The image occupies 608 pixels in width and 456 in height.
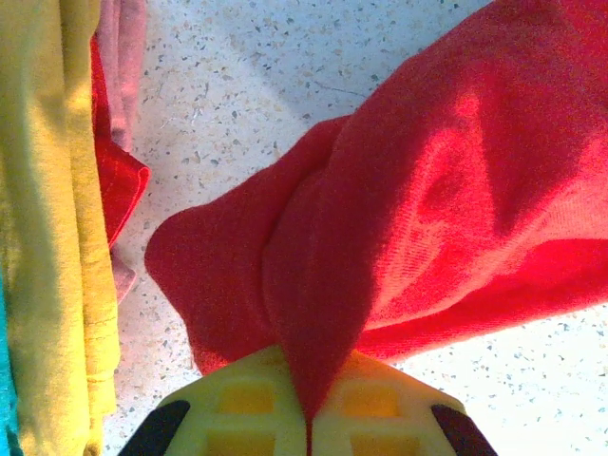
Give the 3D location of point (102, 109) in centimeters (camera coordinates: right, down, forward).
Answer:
(-8.9, -5.2, 16.2)

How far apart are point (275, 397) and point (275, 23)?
180mm

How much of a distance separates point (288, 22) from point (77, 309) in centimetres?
16.2

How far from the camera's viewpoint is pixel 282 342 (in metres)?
0.083

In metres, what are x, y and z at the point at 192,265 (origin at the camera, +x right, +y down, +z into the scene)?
(-0.036, 0.012, 0.118)

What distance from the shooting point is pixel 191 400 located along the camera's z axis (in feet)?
0.211

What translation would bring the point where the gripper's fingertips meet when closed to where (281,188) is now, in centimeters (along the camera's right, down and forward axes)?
(-0.8, -4.5, 1.4)

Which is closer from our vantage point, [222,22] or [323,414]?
[323,414]

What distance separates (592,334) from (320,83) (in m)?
0.184

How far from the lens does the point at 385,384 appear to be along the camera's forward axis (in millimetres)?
70

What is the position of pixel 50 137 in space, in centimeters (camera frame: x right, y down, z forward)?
(-8.3, -3.0, 12.0)

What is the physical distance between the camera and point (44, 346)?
0.429 feet

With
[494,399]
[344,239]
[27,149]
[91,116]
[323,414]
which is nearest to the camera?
[323,414]

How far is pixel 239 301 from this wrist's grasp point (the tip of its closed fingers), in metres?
0.029

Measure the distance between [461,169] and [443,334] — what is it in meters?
0.066

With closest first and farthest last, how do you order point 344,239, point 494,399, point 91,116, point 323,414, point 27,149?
point 323,414, point 344,239, point 27,149, point 91,116, point 494,399

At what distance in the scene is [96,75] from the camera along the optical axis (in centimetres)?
15.9

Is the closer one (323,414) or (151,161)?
(323,414)

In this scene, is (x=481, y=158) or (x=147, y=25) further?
(x=147, y=25)

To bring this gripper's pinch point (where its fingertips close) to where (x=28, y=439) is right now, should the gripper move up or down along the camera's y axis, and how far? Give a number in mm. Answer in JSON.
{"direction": "down", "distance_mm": 45}

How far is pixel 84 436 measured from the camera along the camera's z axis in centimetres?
14.1

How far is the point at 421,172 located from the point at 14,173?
12.9 centimetres

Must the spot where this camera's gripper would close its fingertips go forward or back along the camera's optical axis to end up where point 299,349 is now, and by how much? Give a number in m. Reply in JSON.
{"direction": "back", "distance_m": 0.017}

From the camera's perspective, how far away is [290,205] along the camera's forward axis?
105 mm

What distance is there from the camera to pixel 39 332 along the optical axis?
0.130 metres

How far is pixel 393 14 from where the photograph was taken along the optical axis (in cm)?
18.5

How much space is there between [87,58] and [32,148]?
1.60 inches
